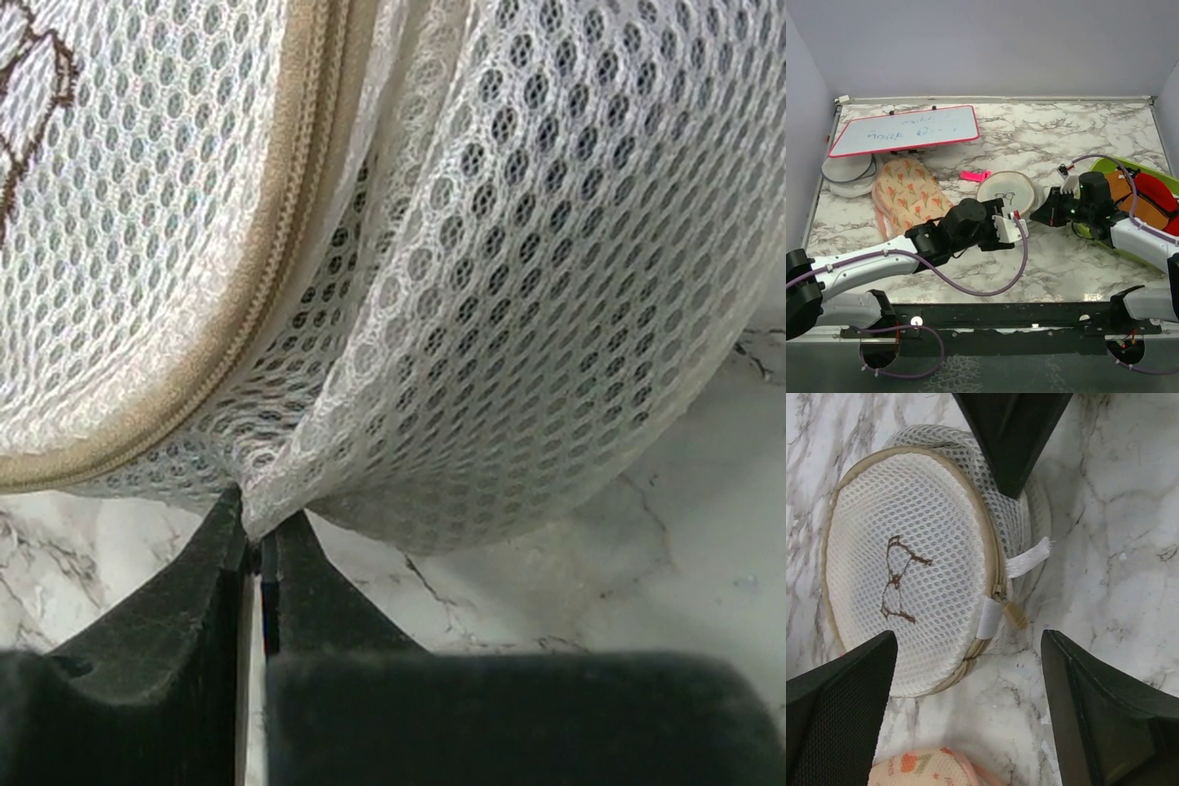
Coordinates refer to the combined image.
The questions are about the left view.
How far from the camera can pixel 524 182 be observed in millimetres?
97

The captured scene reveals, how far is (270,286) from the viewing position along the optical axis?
0.103m

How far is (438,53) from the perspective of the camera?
94 millimetres

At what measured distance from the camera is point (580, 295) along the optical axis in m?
0.112

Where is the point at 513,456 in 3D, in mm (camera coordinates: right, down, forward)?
(18, 10, 134)

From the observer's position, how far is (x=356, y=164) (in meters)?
0.098

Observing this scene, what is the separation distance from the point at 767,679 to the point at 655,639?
2.2cm

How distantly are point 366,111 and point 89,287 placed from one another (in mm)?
55

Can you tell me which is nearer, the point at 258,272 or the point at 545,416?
the point at 258,272

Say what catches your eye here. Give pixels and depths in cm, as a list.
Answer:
- laundry bag [111, 187]: 12.0 cm

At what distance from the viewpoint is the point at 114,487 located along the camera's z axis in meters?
0.134

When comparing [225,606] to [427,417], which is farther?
[427,417]

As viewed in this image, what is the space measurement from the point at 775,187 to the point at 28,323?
4.58 inches

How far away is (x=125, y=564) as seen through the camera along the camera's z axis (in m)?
0.266

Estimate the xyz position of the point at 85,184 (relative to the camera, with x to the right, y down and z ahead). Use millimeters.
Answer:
(-49, -33, 127)

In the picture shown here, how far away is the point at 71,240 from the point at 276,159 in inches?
1.83

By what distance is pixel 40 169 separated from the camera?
131 millimetres
